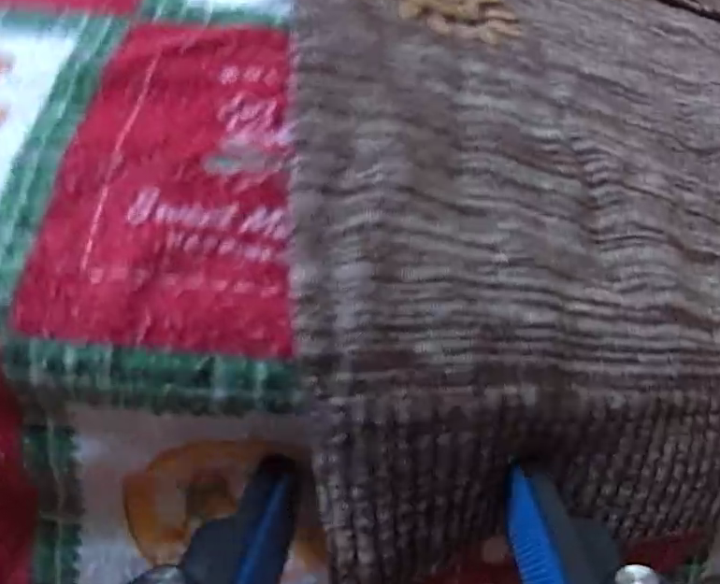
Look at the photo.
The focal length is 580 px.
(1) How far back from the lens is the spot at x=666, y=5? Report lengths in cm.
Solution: 28.4cm
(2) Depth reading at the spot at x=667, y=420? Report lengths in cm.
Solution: 11.1cm
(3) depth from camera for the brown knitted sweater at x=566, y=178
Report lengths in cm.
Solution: 13.7cm
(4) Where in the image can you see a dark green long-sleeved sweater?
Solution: no dark green long-sleeved sweater in view
